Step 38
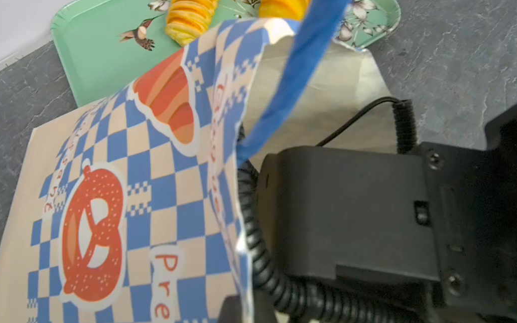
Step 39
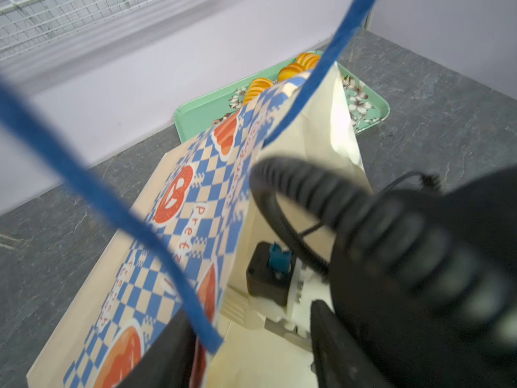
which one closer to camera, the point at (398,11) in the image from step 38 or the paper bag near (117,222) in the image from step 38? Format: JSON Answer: {"value": "paper bag near (117,222) in the image from step 38"}
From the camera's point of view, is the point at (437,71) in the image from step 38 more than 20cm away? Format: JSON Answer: {"value": true}
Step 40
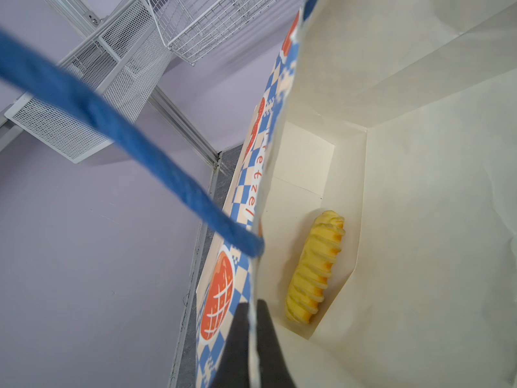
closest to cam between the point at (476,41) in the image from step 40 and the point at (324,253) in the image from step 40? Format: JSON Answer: {"value": "point at (476,41) in the image from step 40"}
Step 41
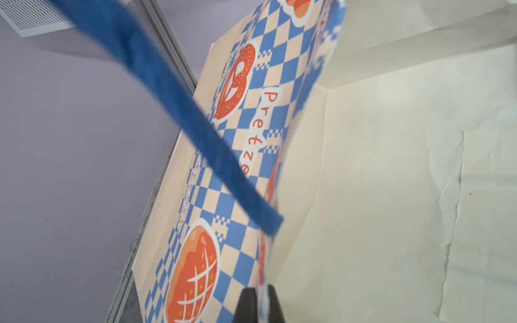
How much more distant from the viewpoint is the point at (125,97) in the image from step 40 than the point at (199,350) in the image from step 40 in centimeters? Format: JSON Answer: {"value_cm": 19.5}
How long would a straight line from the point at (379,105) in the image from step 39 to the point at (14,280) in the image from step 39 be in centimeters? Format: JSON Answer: {"value_cm": 82.3}
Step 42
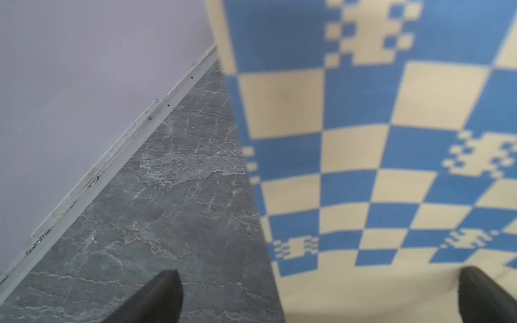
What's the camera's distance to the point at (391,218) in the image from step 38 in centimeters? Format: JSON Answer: {"value_cm": 11.8}
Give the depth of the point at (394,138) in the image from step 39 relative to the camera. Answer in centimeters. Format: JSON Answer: {"value_cm": 46.4}
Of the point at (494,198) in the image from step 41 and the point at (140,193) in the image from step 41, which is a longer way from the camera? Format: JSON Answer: {"value": "point at (140,193) in the image from step 41"}
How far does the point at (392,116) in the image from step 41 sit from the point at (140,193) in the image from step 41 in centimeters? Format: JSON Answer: {"value_cm": 47.8}
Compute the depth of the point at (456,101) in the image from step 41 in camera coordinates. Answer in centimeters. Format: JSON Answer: {"value_cm": 20.7}
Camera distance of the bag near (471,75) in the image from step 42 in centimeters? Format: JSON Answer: {"value_cm": 3.9}
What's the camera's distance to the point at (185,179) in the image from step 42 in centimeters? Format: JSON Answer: {"value_cm": 26.2}
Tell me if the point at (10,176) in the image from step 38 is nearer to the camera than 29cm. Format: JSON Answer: {"value": false}
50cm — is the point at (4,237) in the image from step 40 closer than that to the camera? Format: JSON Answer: {"value": true}
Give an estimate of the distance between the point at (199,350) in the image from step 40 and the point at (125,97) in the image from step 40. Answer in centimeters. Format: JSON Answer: {"value_cm": 33.1}
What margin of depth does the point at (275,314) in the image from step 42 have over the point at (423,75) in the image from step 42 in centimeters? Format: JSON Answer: {"value_cm": 14.2}
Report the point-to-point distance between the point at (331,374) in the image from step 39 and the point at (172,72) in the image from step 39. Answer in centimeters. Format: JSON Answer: {"value_cm": 60.1}
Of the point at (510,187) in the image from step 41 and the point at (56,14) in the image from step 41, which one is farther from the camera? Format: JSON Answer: {"value": "point at (56,14) in the image from step 41"}
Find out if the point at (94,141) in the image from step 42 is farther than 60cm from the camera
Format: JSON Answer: {"value": false}
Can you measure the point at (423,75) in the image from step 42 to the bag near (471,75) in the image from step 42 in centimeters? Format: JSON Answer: {"value_cm": 0.8}
